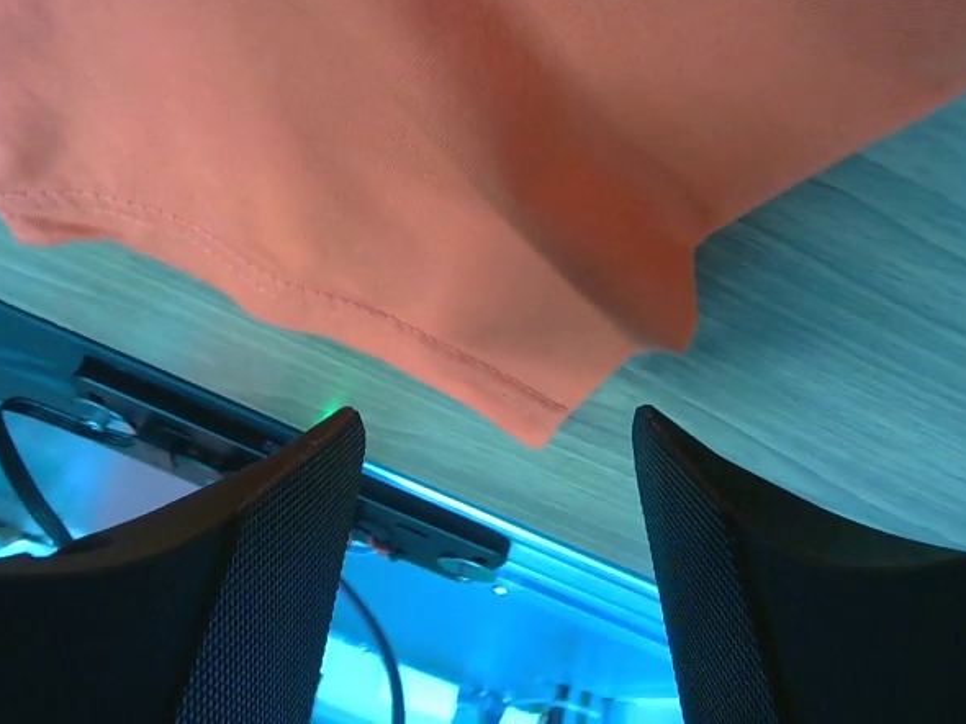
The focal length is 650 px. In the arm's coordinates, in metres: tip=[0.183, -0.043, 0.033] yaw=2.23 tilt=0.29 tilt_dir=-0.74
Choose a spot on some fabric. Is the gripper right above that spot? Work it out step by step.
Fabric: pixel (452, 158)
Going straight down, the gripper lands at: (518, 350)
Error right in the image ≈ -0.012 m
Error up in the image ≈ 0.056 m
Image right, in the arm's axes = (cos(yaw), sin(yaw)) = (cos(2.23), sin(2.23)) = (-0.612, 0.790)
Image up, in the arm's axes = (-sin(yaw), cos(yaw)) = (-0.790, -0.612)
Move = error right × image right + error up × image up = -0.012 × (-0.612, 0.790) + 0.056 × (-0.790, -0.612) = (-0.037, -0.044) m
Target = tip + move = (0.183, -0.043) + (-0.037, -0.044) = (0.146, -0.087) m
Length of the move = √((-0.037)² + (-0.044)²) = 0.057 m
Lined up (within 0.02 m)? 0.057 ≥ 0.02, so no
